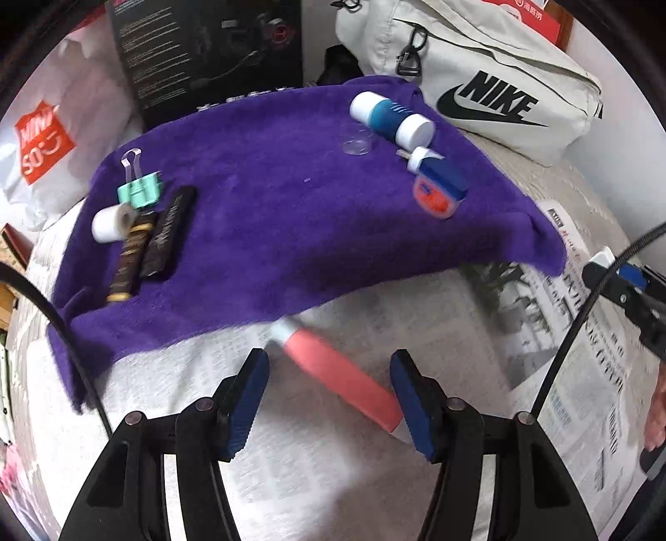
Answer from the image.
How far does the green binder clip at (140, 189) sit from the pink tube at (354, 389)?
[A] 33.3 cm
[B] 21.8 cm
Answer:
B
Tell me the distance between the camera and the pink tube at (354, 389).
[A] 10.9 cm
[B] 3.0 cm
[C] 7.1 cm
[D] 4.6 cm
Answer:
A
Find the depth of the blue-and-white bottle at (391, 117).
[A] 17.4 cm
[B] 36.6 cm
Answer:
A
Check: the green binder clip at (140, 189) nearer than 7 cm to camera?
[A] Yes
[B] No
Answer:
B
